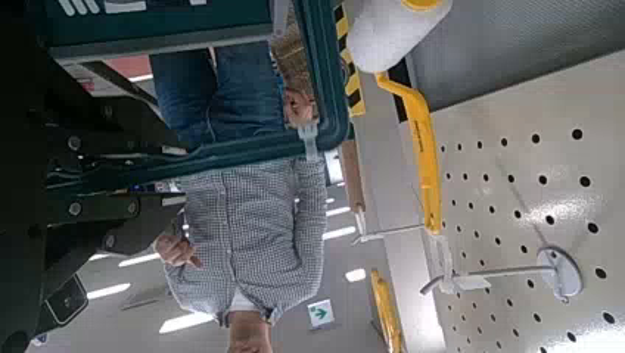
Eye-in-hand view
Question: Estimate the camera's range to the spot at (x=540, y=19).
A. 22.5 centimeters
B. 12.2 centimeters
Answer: A. 22.5 centimeters

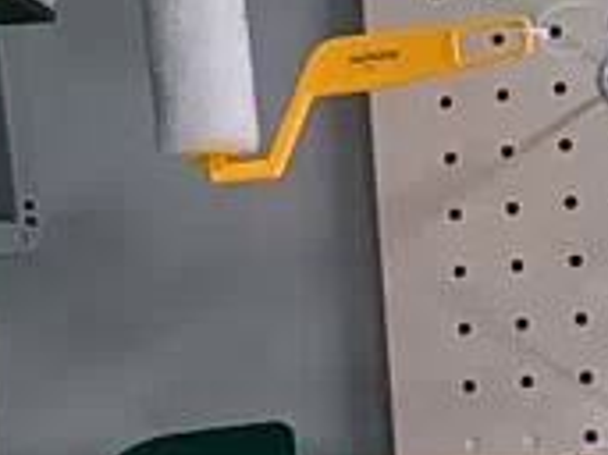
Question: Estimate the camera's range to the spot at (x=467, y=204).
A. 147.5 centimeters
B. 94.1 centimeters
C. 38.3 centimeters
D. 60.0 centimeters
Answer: C. 38.3 centimeters

